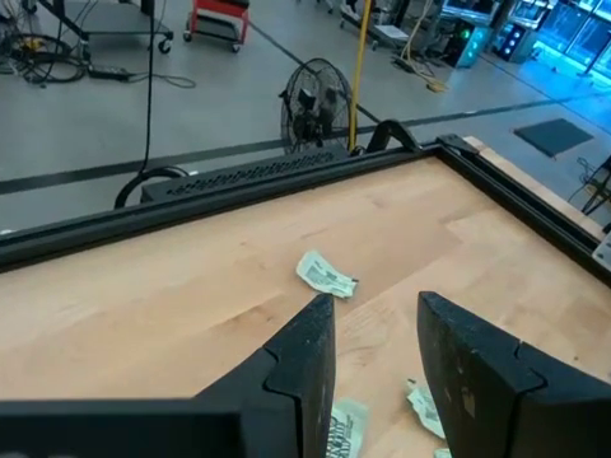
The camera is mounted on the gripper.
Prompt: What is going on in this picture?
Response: A black two-fingered gripper hovers over a wooden table with a few small pale green packets on it, in a workshop-like room with a fan and equipment on the floor.

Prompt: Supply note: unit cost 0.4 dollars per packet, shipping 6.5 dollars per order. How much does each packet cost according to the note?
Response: 0.4 dollars

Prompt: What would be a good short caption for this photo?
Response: Robot gripper above packets on a wooden table

Prompt: the depth at the sachet near <322, 275>, in metres? Format: JSON
Response: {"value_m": 0.397}

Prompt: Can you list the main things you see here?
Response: Black gripper, wooden tabletop, small pale packets, fan, cables, carts

